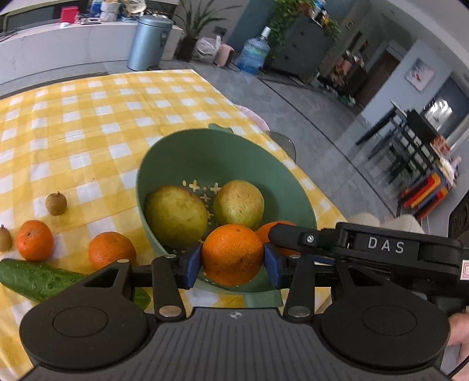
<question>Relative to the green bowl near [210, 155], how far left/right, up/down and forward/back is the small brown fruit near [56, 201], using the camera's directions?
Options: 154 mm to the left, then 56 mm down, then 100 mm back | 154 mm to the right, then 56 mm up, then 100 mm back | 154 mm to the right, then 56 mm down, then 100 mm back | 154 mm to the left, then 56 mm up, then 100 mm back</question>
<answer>154 mm to the left, then 56 mm down, then 100 mm back</answer>
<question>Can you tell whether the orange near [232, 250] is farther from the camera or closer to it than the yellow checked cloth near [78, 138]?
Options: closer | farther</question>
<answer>closer</answer>
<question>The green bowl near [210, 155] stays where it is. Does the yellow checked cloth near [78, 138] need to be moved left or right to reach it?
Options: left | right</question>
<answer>right</answer>
